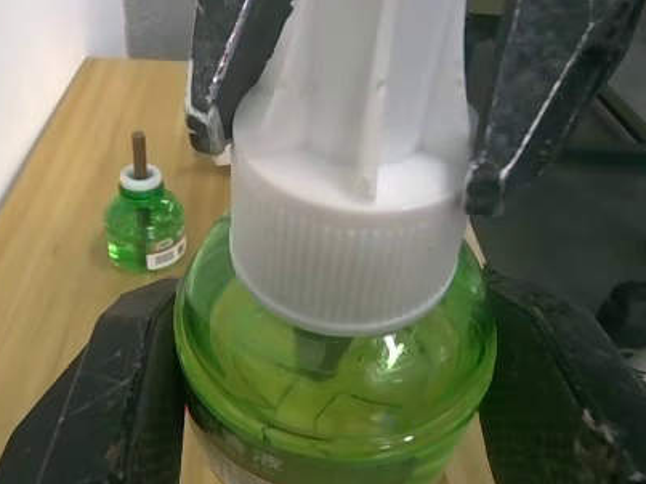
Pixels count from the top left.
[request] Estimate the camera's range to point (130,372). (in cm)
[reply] around 6.6cm
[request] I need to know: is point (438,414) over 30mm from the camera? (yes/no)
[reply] yes
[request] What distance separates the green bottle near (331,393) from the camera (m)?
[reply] around 0.068m
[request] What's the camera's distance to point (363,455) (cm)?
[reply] around 7.0cm
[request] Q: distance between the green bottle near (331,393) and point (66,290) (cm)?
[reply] around 29.4cm
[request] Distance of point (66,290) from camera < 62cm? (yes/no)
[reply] yes
